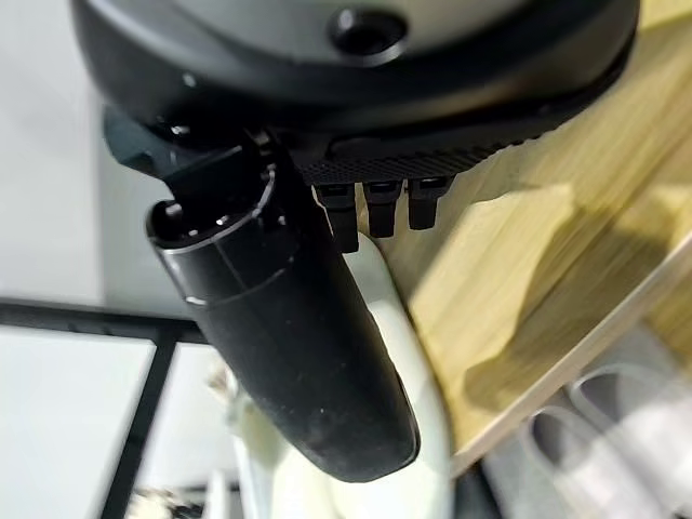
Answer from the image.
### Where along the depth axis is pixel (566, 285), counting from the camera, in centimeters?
14.6 cm

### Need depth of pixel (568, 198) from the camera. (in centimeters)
14.5 cm

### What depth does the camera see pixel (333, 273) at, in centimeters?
6.3 cm

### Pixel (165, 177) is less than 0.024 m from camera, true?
no

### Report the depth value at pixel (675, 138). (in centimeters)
11.4 cm

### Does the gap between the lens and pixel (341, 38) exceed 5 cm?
no

